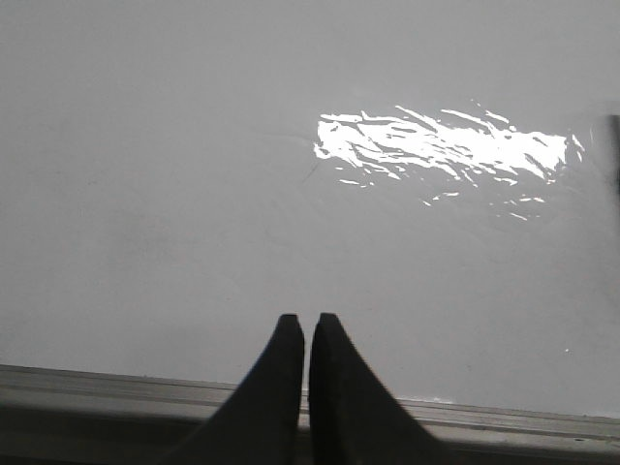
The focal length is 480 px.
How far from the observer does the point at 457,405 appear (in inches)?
10.57

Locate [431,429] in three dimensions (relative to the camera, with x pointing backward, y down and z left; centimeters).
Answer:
(-26.4, 11.8, -6.6)

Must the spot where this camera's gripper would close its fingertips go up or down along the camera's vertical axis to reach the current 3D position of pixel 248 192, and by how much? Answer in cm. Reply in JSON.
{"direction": "up", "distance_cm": 4.6}

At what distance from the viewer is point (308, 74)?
321 mm

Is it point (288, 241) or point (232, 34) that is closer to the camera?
point (288, 241)

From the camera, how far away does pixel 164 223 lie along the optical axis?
28.5 cm

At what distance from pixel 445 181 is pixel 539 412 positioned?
14.3cm

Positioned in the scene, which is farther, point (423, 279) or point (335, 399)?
point (423, 279)

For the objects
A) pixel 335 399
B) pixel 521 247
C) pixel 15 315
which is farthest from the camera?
pixel 521 247

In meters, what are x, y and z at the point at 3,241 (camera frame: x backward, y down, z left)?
(-0.277, 0.016, 0.176)

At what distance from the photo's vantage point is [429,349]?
10.87 inches

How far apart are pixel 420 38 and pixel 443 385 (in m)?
0.229

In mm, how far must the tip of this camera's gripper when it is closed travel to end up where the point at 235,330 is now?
165

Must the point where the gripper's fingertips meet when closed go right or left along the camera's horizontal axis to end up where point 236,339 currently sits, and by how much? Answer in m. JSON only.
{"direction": "left", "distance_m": 0.041}

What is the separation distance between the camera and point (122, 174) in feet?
0.957

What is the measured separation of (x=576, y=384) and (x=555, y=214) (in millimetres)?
101

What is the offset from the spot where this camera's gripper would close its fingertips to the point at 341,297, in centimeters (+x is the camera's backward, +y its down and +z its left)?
(-16.5, 1.7, -1.9)

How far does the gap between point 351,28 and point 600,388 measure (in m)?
0.273

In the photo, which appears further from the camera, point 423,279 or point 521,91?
point 521,91

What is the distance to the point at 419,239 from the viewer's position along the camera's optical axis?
11.57 inches

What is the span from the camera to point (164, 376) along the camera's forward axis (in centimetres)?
26.4

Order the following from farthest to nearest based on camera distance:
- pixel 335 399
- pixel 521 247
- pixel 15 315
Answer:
pixel 521 247 > pixel 15 315 > pixel 335 399

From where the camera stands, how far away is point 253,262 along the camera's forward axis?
0.283 meters

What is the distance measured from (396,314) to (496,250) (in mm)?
75

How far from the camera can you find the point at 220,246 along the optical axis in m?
0.284

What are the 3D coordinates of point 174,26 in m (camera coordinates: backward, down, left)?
(-0.324, -0.126, 0.091)

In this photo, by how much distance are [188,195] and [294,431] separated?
0.237 meters
